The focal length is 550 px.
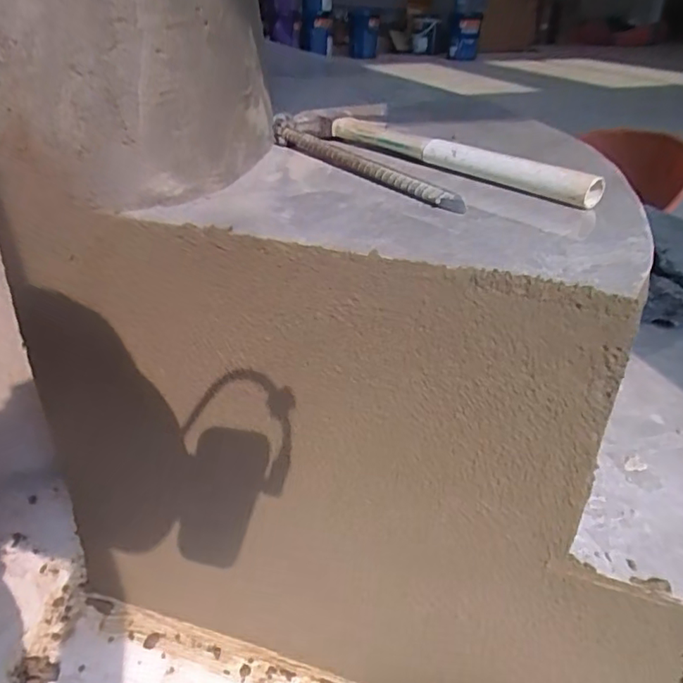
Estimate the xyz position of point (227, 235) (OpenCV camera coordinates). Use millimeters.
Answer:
(-61, -57, 295)

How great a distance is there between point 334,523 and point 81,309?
0.722ft

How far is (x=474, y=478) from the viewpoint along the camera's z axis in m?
0.31

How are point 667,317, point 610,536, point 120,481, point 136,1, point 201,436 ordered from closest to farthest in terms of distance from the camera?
point 136,1, point 610,536, point 201,436, point 120,481, point 667,317

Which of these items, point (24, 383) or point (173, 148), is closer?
point (173, 148)

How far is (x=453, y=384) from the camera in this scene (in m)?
0.29

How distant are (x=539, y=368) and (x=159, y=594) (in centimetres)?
41.3

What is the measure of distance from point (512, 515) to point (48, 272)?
12.66 inches

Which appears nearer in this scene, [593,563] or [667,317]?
[593,563]

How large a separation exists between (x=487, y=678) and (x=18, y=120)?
1.590ft

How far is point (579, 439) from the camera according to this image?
27.6 cm

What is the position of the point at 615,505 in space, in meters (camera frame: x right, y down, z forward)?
(0.177, 0.106, 0.356)

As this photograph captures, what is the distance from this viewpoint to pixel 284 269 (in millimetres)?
291

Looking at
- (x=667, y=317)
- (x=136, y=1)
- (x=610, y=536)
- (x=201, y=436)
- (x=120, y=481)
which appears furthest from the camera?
(x=667, y=317)

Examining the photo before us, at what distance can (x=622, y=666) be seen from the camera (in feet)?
1.14

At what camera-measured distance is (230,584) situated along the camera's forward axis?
1.497ft

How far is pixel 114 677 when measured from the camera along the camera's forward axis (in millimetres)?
463

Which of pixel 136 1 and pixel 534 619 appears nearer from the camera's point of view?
pixel 136 1

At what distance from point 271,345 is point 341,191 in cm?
12.3

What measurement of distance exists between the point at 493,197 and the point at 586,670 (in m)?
0.32

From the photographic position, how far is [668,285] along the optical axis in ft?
1.92

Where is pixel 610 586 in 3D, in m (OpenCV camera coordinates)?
(0.155, 0.140, 0.315)

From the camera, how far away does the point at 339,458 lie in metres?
0.34
